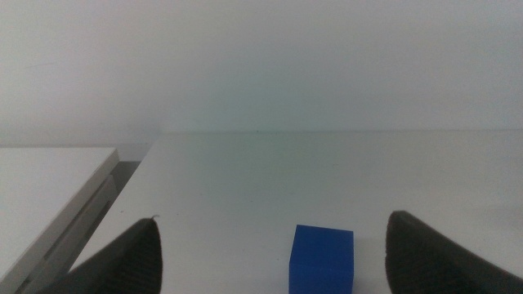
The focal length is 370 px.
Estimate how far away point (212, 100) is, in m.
0.618
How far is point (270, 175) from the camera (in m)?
0.511
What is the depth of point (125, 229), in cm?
41.6
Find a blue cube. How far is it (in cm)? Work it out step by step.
Location: (322, 254)
Opposite edges: (290, 259), (353, 259)
Span in pixels = 353 − 290 = 63 px
Physical span ≈ 5.0 cm
Distance from the camera = focal length × physical span / span in pixels = 370 × 5.0 / 63 = 29.4 cm
